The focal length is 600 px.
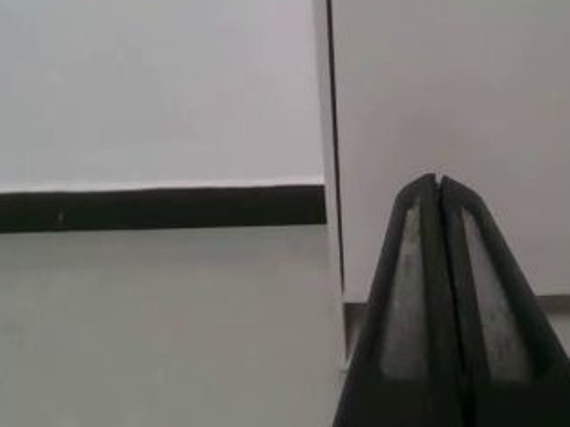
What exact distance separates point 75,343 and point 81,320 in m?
0.03

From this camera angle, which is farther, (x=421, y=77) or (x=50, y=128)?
(x=50, y=128)

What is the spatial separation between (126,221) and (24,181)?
0.13 meters

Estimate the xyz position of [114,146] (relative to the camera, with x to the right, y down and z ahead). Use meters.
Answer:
(-0.209, -0.083, 0.804)

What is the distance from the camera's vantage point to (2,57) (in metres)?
0.74

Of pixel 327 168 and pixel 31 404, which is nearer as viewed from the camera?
pixel 327 168

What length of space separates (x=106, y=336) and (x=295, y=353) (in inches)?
9.00

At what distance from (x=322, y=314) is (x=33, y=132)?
0.42m

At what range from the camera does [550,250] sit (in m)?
0.53

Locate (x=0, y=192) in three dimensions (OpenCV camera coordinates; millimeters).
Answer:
(-366, -27, 864)

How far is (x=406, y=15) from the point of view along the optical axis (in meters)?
0.38

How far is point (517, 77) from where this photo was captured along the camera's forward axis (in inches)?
16.16

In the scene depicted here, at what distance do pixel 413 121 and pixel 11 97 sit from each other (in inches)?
20.96

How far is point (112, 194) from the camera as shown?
33.29 inches

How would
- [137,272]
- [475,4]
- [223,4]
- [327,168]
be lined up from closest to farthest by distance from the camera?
[475,4] < [327,168] < [223,4] < [137,272]

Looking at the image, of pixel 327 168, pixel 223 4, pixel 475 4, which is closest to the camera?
pixel 475 4

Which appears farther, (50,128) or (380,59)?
(50,128)

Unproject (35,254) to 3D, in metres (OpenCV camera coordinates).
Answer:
(-0.326, 0.056, 0.869)

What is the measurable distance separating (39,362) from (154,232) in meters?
0.22

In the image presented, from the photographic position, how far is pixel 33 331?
0.78m

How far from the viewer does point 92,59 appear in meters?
0.73

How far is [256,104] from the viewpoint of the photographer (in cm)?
74.8

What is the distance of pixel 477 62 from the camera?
1.326ft
